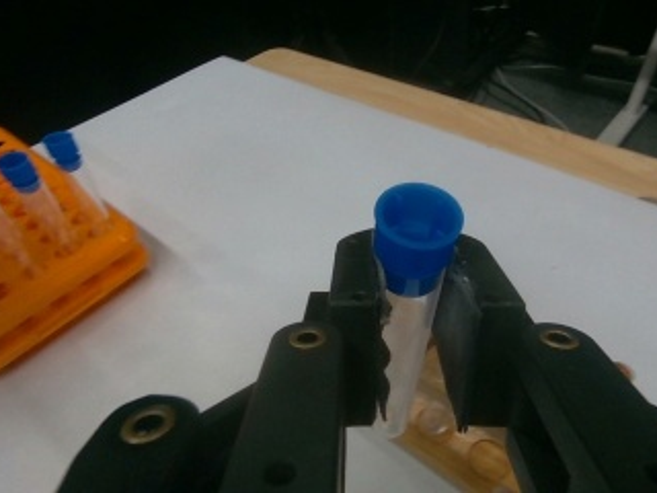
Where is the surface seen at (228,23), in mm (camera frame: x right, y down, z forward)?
(-291, -657, 1335)

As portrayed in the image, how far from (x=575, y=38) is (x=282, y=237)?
163.2 centimetres

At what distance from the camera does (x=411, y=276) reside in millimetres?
73

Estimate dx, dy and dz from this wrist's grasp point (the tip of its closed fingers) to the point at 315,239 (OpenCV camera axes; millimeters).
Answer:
(-27, -12, 243)

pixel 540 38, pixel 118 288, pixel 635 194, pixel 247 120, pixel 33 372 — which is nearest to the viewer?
pixel 33 372

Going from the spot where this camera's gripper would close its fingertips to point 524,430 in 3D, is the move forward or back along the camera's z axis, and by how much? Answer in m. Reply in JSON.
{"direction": "back", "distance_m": 0.043}

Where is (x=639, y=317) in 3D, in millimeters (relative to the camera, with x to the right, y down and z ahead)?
(200, 46, 271)

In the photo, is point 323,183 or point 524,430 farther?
point 323,183

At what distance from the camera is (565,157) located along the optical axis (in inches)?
16.69

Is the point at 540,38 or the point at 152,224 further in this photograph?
the point at 540,38

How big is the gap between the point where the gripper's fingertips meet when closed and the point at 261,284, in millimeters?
227

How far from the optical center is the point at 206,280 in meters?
0.337

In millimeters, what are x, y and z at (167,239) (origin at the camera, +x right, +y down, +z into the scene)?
(-130, -6, 373)

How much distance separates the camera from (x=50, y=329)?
29.9cm

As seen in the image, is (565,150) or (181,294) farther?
(565,150)

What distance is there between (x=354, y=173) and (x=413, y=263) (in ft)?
1.131

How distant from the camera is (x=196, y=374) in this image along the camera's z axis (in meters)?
0.282

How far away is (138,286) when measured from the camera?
1.117 ft

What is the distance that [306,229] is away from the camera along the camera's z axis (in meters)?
0.364

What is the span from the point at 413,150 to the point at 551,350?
377 millimetres

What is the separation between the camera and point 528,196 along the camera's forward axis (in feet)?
1.186

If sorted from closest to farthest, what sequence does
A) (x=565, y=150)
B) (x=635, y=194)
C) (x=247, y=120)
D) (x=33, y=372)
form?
1. (x=33, y=372)
2. (x=635, y=194)
3. (x=565, y=150)
4. (x=247, y=120)

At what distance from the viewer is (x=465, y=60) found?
1.570m

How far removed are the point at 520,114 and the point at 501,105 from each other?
0.300ft

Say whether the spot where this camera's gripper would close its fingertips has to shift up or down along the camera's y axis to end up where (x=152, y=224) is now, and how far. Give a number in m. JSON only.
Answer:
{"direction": "up", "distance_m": 0.025}

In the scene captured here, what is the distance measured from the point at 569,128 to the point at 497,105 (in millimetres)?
283

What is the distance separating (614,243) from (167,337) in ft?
1.067
